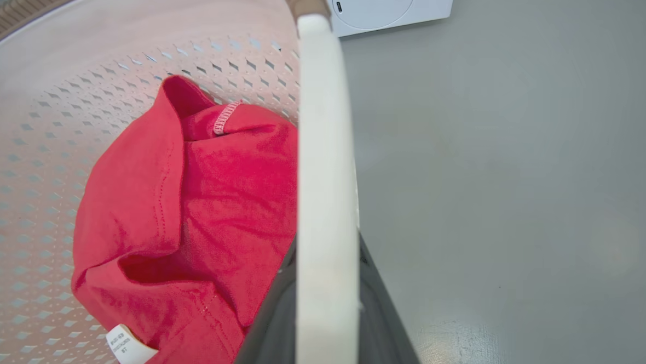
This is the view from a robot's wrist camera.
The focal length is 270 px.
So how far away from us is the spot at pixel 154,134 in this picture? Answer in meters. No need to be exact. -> 0.16 m
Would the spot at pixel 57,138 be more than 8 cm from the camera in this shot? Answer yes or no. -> yes
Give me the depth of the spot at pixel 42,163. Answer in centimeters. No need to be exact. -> 19 cm
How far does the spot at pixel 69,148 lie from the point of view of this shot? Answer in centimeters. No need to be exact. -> 20 cm
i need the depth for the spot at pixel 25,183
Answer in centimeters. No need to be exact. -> 19 cm
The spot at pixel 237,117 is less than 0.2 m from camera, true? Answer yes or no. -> yes
